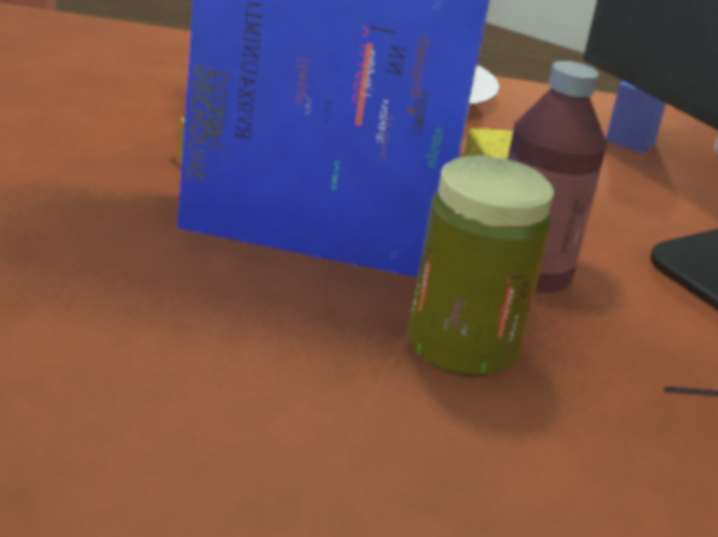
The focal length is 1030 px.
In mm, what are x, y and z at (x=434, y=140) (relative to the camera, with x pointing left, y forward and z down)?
(-47, 638, -80)

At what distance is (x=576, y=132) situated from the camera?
63.9 cm

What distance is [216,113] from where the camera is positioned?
25.93 inches

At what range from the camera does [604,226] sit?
2.600 ft

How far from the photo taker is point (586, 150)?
64.1 cm

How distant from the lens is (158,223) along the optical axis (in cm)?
70.8

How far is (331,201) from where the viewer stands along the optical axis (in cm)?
67.3

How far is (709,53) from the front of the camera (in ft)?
2.48

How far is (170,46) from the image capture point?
1.01 meters

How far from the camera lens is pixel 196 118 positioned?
66.3 centimetres
